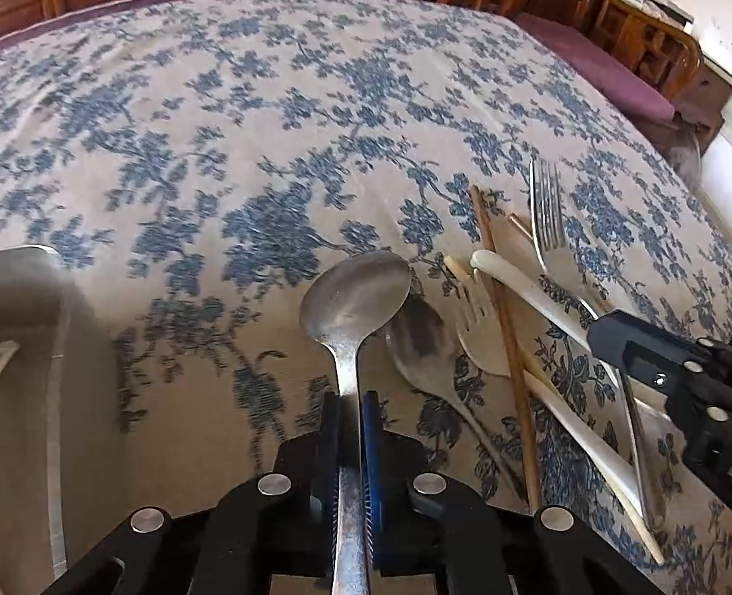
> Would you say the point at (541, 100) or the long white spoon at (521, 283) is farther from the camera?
point at (541, 100)
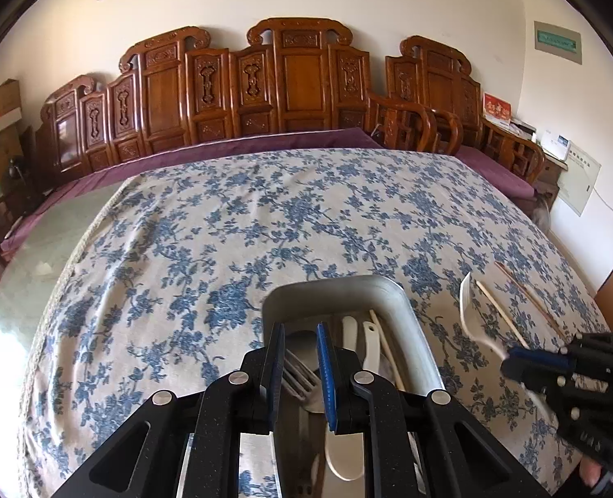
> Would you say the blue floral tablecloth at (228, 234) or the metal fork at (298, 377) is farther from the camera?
blue floral tablecloth
